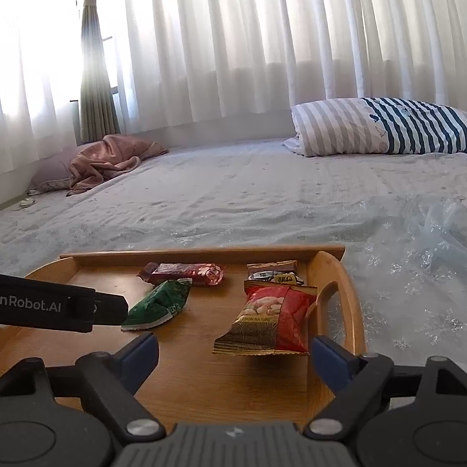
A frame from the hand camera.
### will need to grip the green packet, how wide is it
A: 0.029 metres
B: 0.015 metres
A: 0.029 metres

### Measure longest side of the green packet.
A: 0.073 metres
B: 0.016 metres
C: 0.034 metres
A: 0.073 metres

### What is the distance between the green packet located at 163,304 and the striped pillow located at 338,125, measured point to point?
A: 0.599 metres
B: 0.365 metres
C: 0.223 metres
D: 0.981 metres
D: 0.981 metres

